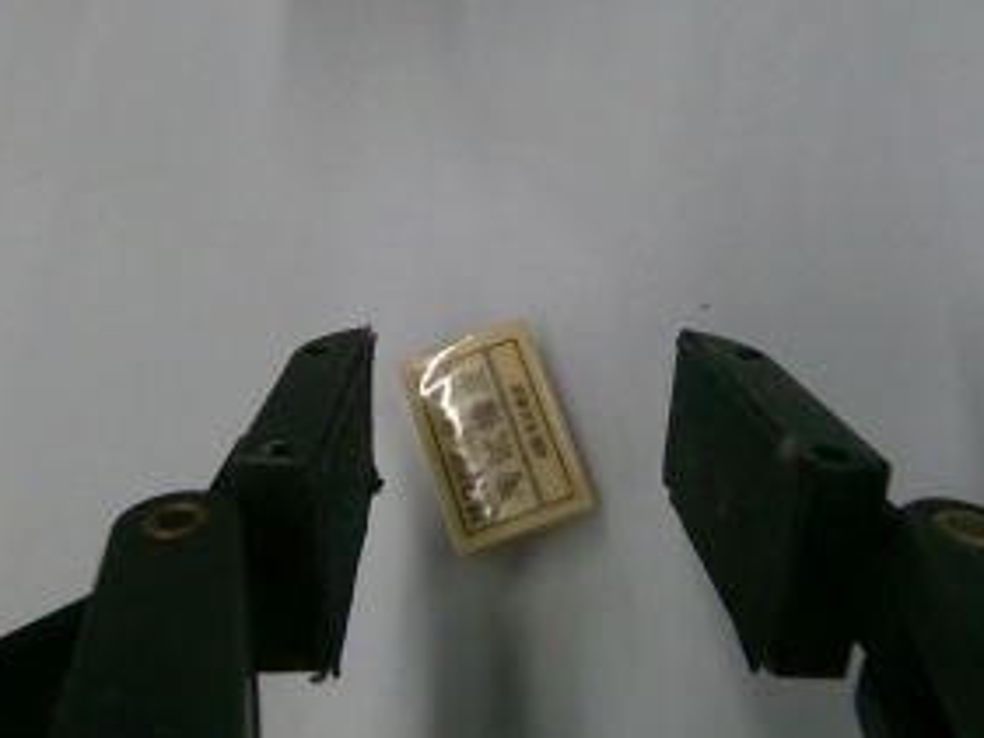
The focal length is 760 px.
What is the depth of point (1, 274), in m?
0.16
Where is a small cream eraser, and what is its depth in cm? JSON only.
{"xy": [495, 442], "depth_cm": 11.9}
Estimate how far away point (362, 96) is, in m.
0.16
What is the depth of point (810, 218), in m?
0.14
